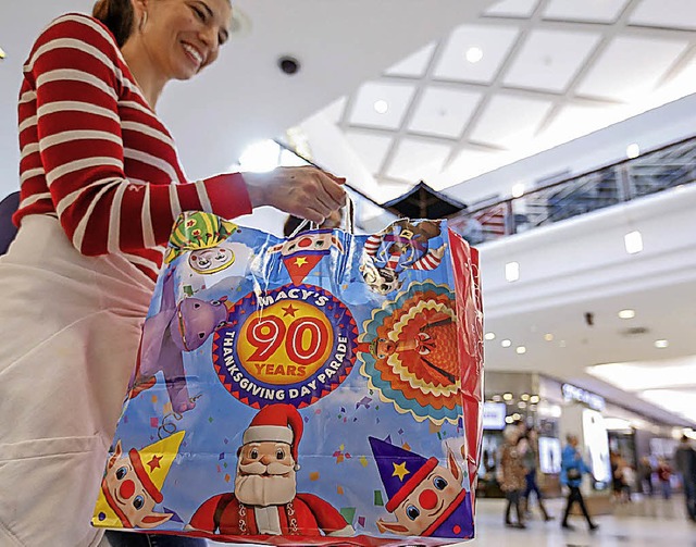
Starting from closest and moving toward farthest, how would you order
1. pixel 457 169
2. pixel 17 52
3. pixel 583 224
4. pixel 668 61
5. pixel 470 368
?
pixel 470 368, pixel 17 52, pixel 583 224, pixel 668 61, pixel 457 169

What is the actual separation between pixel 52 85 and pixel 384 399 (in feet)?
1.94

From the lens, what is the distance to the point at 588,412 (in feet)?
67.8

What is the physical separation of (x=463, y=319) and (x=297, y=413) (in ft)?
0.68

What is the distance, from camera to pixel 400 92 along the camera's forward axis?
43.4 ft

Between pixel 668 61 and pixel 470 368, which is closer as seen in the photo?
pixel 470 368

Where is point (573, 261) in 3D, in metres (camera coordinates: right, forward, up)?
(3.89, 10.30, 0.21)

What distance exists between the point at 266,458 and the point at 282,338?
0.12 meters

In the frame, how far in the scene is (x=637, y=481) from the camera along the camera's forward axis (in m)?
23.9

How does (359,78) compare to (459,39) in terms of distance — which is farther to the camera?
(459,39)

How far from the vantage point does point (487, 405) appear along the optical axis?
18609mm

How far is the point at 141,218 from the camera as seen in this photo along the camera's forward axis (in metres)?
0.73

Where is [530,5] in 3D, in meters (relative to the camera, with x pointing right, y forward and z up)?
(3.34, 10.95, 4.90)

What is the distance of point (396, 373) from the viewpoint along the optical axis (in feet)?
1.96

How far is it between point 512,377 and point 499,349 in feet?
13.8

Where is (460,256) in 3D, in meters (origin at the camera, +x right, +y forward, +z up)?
(0.13, 0.69, 0.02)

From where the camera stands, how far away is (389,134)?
14594mm

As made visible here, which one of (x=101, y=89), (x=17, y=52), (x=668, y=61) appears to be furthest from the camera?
(x=668, y=61)

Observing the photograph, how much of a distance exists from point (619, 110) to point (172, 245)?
1476cm

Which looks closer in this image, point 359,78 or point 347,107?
point 359,78

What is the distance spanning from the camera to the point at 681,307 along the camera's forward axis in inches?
414

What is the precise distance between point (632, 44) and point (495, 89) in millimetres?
2743

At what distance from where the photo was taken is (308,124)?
546 inches
